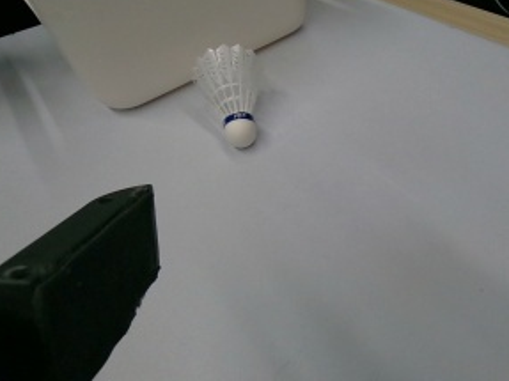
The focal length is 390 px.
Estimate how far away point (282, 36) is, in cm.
43.1
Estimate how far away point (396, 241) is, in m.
0.243
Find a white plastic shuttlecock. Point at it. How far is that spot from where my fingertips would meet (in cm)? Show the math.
Where the fingertips would meet: at (336, 190), depth ≈ 11.2 cm
White plastic shuttlecock: at (224, 68), depth ≈ 31.3 cm
Forward = object depth - fingertip depth = 31.3 - 11.2 = 20.1 cm
Right of the fingertips ≈ -7.5 cm
Down from the fingertips ≈ -8.8 cm
Straight-line distance = √(forward² + right² + down²) = √(20.1² + (-7.5)² + (-8.8)²) = 23.2 cm
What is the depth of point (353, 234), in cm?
25.0
